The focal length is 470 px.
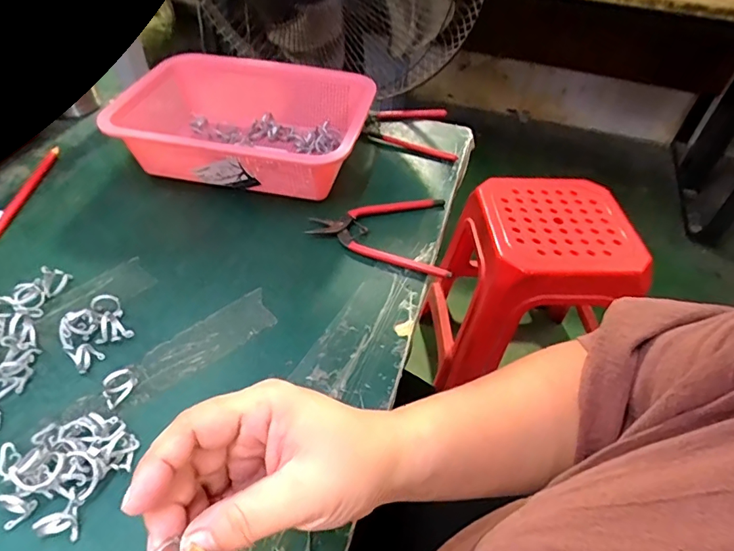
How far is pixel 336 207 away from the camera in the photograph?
1.651 ft

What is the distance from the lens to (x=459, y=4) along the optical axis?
54.7 centimetres

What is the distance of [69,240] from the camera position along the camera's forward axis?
0.461m

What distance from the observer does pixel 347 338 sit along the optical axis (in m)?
0.395

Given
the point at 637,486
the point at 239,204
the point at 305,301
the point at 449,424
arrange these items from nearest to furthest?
the point at 637,486
the point at 449,424
the point at 305,301
the point at 239,204

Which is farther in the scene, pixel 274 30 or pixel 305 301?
pixel 274 30

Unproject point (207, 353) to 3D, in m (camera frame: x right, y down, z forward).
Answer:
(-0.129, 0.063, 0.381)

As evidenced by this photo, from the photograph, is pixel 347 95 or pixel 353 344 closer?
pixel 353 344

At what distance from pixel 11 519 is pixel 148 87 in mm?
421

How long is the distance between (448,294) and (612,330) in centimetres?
108.5

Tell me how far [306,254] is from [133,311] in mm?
159

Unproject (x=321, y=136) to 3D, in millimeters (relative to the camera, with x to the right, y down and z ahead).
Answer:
(-53, -164, 557)

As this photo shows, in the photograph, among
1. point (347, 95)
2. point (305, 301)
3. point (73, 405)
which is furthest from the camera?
point (347, 95)

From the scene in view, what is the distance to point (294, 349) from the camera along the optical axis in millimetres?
384

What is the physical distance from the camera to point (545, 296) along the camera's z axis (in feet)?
2.772

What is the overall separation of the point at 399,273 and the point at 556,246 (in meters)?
0.530

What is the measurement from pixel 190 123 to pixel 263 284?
0.289 metres

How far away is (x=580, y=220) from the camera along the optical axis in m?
0.931

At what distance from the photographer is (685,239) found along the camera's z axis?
1625mm

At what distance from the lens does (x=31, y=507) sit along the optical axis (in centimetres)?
29.8

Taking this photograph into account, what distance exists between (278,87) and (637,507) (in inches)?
21.45

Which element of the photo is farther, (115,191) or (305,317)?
(115,191)

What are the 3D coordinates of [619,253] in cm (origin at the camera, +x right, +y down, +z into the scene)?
(46.8, -4.1, 87.5)
